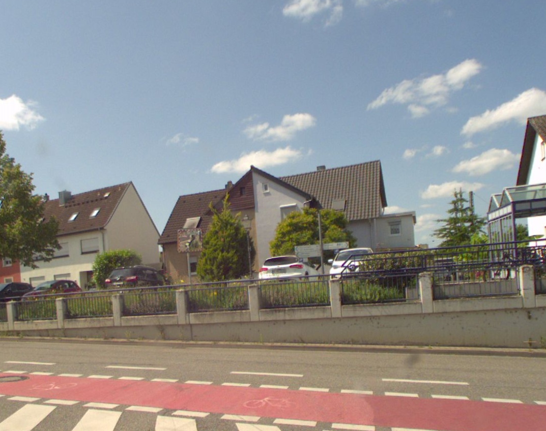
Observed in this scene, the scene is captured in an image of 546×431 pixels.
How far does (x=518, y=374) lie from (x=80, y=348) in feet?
37.9

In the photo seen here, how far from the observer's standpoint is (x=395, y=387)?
8.69 metres

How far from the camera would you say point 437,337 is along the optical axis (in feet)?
49.6

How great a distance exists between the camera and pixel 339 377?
9.69 meters

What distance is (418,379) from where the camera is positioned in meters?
9.69

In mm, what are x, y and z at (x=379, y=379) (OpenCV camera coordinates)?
(1984, 3093, 9524)

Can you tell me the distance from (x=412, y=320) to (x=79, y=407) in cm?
1127

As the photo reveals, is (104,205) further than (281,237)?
Yes

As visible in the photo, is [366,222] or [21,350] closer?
[21,350]

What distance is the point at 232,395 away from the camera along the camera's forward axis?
7.51 metres

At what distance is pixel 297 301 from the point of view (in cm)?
1600

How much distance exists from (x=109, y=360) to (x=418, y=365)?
7.35m

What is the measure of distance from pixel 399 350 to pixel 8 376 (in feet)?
35.1

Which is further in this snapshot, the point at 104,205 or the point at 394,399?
the point at 104,205

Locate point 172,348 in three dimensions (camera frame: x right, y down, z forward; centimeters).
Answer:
(-315, 404, 1466)

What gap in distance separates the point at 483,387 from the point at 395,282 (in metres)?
7.70

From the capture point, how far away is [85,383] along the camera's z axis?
8.10 meters

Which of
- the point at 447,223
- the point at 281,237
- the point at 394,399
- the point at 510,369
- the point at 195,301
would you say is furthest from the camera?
the point at 447,223

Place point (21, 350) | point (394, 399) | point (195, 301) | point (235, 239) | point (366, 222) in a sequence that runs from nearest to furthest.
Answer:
1. point (394, 399)
2. point (21, 350)
3. point (195, 301)
4. point (235, 239)
5. point (366, 222)

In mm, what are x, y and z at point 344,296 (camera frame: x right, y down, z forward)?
(2147, 2524, 15919)

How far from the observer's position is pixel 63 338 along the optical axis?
1697cm

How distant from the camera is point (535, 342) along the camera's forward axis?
14.7 meters

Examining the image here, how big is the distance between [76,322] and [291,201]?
2197cm
